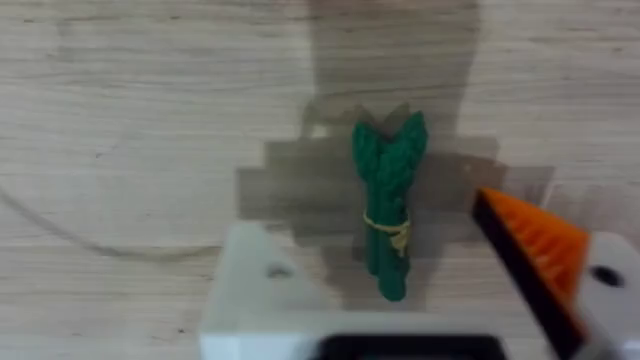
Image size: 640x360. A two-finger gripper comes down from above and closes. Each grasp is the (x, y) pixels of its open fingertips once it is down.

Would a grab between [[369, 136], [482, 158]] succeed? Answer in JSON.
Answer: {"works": false, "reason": "finger_hits_object"}

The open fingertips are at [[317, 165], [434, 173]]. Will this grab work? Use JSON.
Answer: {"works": true}

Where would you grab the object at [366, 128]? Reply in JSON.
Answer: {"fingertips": [[341, 203], [424, 200]]}

